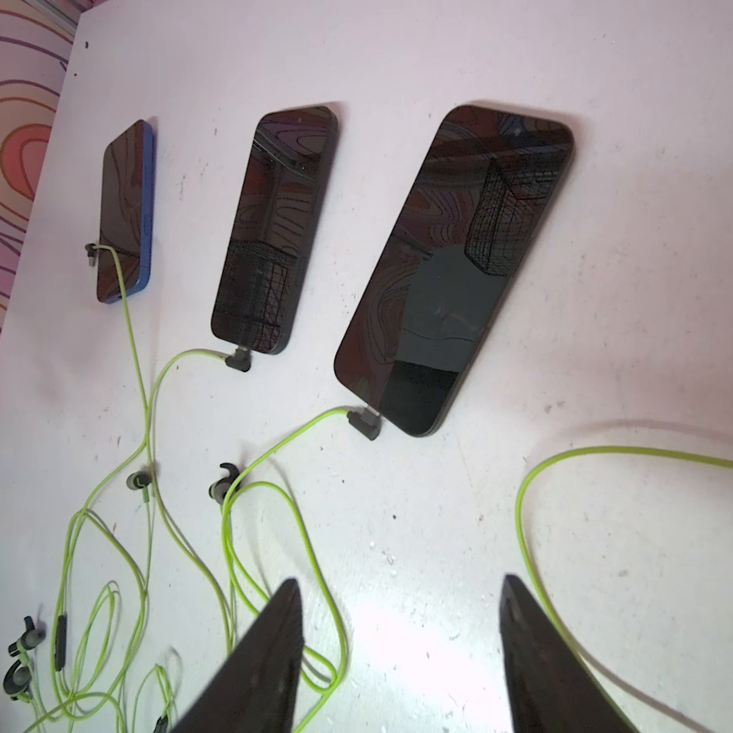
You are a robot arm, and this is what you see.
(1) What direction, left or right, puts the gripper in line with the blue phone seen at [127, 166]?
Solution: My answer: left.
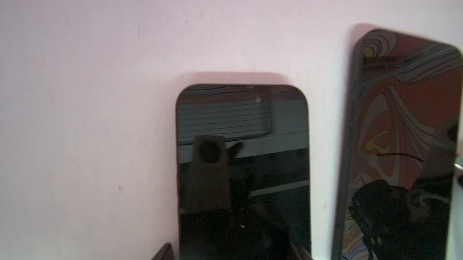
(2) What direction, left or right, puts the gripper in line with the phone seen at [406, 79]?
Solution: My answer: right.
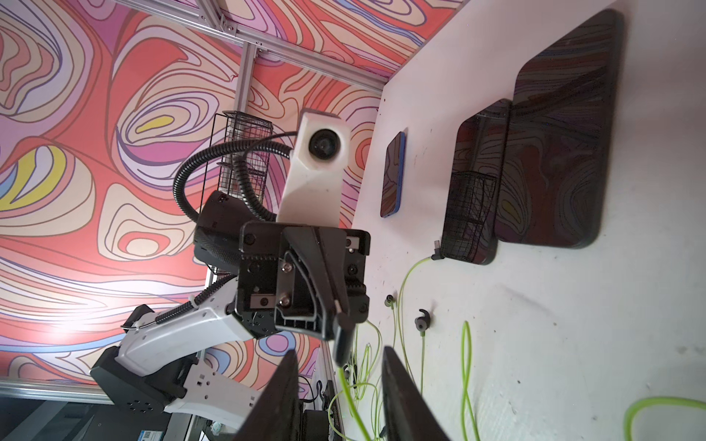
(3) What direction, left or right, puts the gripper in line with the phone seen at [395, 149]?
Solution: My answer: right.
